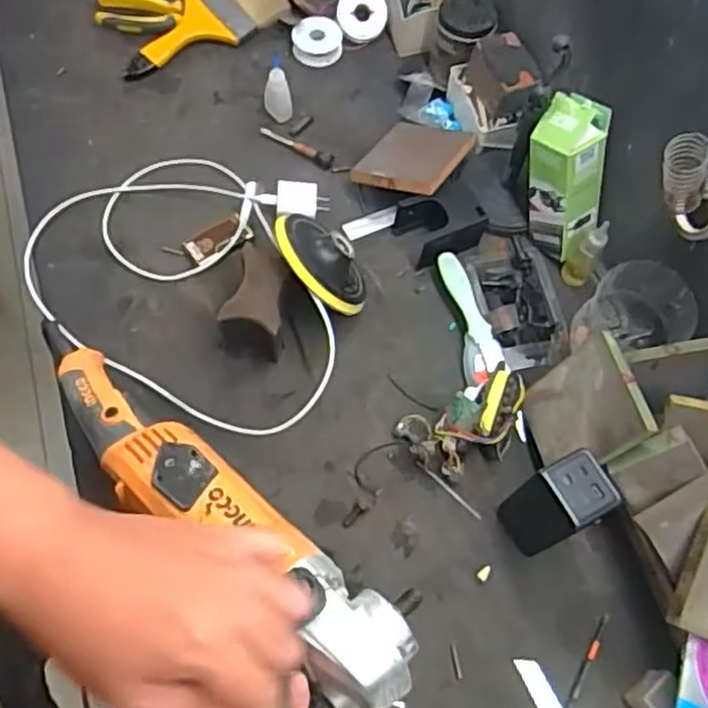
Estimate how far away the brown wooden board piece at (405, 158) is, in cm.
79.5
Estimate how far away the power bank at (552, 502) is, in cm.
59.8
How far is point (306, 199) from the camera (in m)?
0.765
